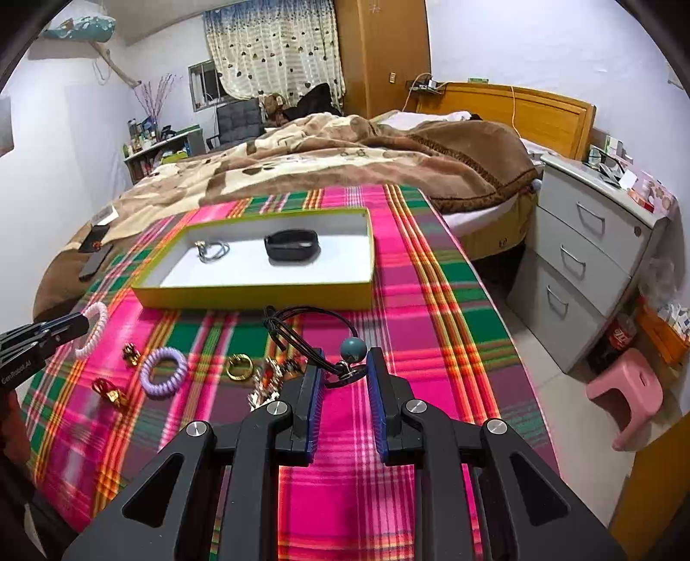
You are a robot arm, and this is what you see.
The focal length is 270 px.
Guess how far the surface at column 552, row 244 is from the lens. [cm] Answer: approximately 61.3cm
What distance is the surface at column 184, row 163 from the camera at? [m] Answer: approximately 1.303m
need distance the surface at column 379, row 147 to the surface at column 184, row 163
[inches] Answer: approximately 46.8in
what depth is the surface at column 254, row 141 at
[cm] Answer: approximately 121.4cm
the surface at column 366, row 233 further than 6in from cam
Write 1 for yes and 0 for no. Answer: 1
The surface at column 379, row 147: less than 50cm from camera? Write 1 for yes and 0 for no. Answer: 0
